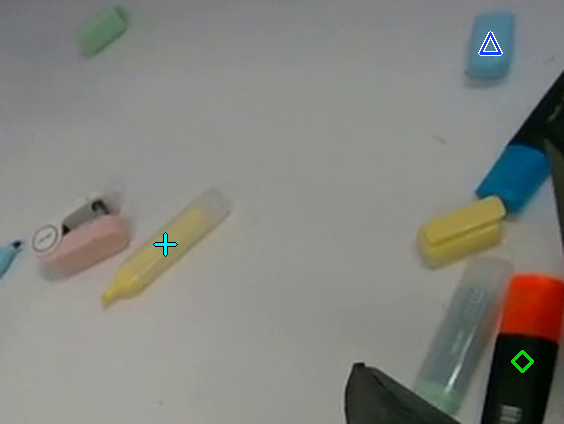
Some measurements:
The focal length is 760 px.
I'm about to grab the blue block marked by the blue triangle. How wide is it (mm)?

Width-wise, the blue block marked by the blue triangle comes in at 26 mm.

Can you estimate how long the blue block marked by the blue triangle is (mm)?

Judging from the image, the blue block marked by the blue triangle is about 43 mm long.

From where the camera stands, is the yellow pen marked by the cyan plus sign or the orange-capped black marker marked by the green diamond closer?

Of the yellow pen marked by the cyan plus sign and the orange-capped black marker marked by the green diamond, nearest the camera position is the orange-capped black marker.

